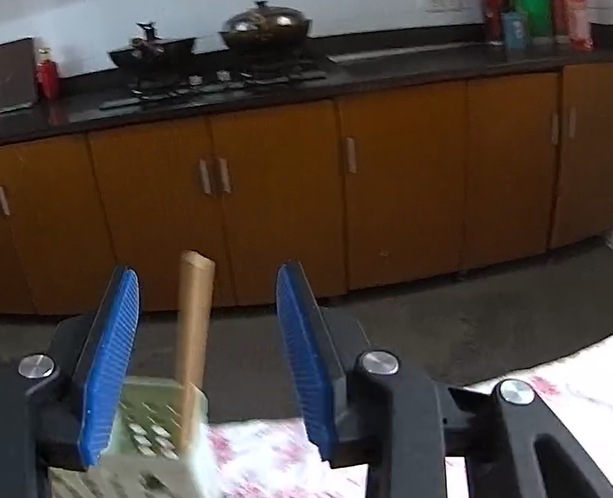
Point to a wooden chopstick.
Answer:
[193,334]

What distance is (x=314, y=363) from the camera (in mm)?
94

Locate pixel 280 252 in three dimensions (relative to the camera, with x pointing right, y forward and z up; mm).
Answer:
(-85, 1524, -12)

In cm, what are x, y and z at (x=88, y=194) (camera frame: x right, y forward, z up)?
(-68.5, 135.7, 15.9)

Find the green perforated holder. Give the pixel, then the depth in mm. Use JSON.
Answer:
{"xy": [150, 493], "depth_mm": 262}

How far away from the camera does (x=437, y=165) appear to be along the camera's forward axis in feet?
4.708

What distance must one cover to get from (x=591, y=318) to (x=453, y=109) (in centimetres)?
85.9

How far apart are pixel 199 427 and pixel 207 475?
54mm

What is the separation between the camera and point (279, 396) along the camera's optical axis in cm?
129.0

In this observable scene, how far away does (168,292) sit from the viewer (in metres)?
1.554

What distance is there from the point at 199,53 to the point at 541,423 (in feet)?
6.164

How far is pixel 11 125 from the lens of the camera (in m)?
1.361

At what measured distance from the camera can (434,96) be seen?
52.45 inches

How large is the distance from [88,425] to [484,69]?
4.890ft

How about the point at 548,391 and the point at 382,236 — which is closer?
the point at 548,391

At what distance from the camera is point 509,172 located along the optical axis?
1.476 meters

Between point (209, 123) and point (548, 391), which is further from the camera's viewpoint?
point (209, 123)

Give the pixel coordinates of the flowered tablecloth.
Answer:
(588, 417)

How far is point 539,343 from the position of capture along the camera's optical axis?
1.334 m

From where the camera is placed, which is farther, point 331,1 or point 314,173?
point 331,1
